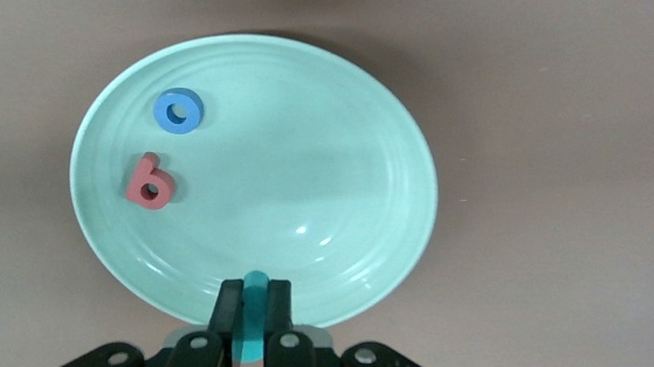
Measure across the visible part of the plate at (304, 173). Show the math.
True span ≈ 19.2 cm
Edges: (70, 175), (435, 183)
Span in pixels = √((435 − 70)² + (183 − 175)²) = 365 px
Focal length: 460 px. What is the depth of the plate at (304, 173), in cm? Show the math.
Distance = focal length × true span ÷ span in pixels = 460 × 19.2 ÷ 365 = 24.2 cm
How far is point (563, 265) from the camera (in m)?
0.292
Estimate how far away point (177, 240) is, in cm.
28.3
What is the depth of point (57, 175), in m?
0.272
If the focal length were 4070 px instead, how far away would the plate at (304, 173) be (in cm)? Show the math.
Distance = focal length × true span ÷ span in pixels = 4070 × 19.2 ÷ 365 = 214.1 cm
